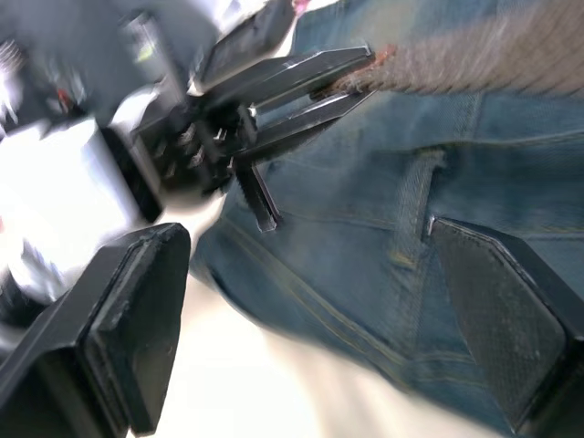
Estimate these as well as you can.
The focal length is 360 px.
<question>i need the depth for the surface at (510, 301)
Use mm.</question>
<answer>Roughly 67 millimeters</answer>
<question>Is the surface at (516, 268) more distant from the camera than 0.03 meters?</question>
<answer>Yes</answer>
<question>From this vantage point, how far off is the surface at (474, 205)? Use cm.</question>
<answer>Roughly 17.7 centimeters</answer>
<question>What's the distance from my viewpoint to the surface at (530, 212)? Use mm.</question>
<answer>Roughly 156 millimeters</answer>
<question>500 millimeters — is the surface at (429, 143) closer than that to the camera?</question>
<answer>Yes</answer>
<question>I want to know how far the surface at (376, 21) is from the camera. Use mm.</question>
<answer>Roughly 358 millimeters</answer>
